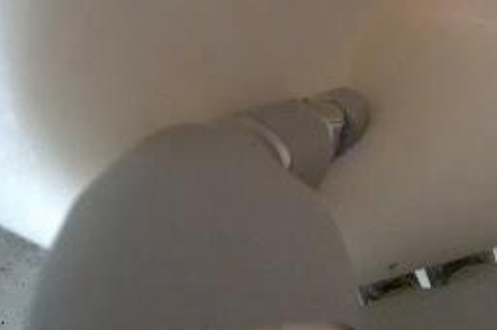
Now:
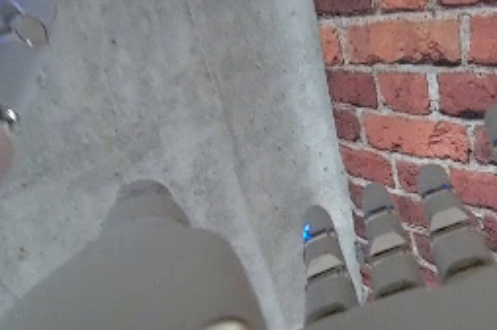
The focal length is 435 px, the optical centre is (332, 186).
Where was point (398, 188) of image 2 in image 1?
out of view
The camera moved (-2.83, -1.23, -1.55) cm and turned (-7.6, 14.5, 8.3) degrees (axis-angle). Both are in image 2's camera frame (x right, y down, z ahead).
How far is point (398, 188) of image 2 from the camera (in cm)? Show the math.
Match in image 1: out of view, so can't triangulate
Estimated depth ≈ 75.4 cm
